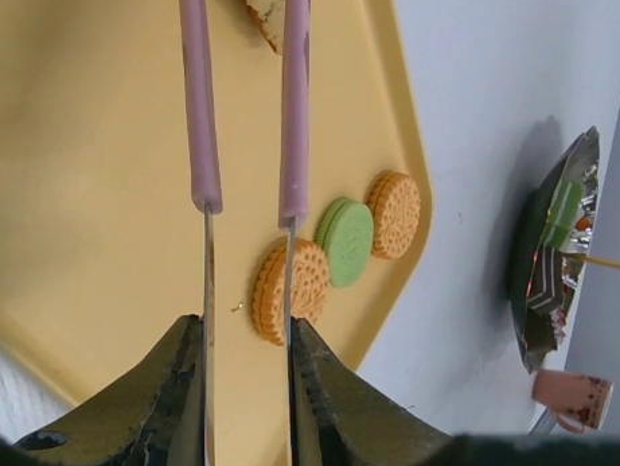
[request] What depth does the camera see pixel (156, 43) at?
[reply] Looks like 7in.
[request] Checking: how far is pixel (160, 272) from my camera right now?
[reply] It's roughly 8in from the lens.
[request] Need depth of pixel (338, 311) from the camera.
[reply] Depth: 13in.
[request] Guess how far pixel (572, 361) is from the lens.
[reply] It's roughly 42in from the lens.
